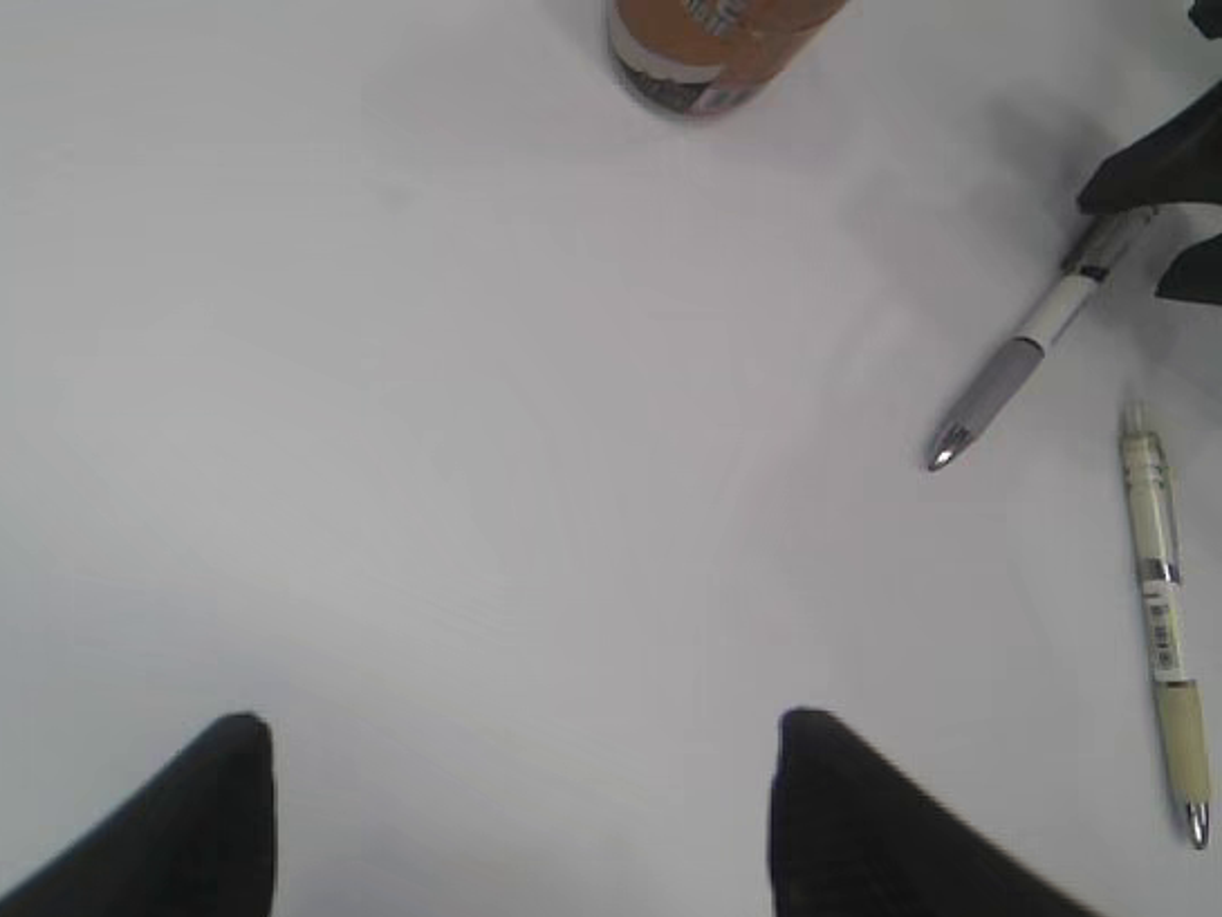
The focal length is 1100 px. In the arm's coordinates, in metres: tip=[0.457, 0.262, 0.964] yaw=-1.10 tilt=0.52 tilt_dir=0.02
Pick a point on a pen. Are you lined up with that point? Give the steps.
Pen: pixel (1144, 460)
Going straight down, the gripper lands at: (350, 680)
Offset right in the picture ≈ 0.255 m
Offset up in the picture ≈ 0.069 m
Picture right, in the arm's axes = (cos(yaw), sin(yaw)) = (cos(-1.10), sin(-1.10)) = (0.454, -0.891)
Picture up, in the arm's axes = (-sin(yaw), cos(yaw)) = (0.891, 0.454)
Move = offset right · picture right + offset up · picture up = 0.255 · (0.454, -0.891) + 0.069 · (0.891, 0.454) = (0.177, -0.196) m
Goal = tip + move = (0.457, 0.262) + (0.177, -0.196) = (0.634, 0.066) m
Length of the move = √(0.177² + (-0.196)²) = 0.264 m
Lined up (within 0.02 m)? 0.264 ≥ 0.02, so no
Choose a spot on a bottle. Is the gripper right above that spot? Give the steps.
Bottle: pixel (696, 57)
Going straight down, the gripper lands at: (350, 680)
Offset right in the picture ≈ 0.090 m
Offset up in the picture ≈ 0.172 m
Picture right, in the arm's axes = (cos(yaw), sin(yaw)) = (cos(-1.10), sin(-1.10)) = (0.454, -0.891)
Picture up, in the arm's axes = (-sin(yaw), cos(yaw)) = (0.891, 0.454)
Move = offset right · picture right + offset up · picture up = 0.090 · (0.454, -0.891) + 0.172 · (0.891, 0.454) = (0.194, -0.002) m
Goal = tip + move = (0.457, 0.262) + (0.194, -0.002) = (0.651, 0.260) m
Length of the move = √(0.194² + (-0.002)²) = 0.194 m
Lined up (within 0.02 m)? 0.194 ≥ 0.02, so no
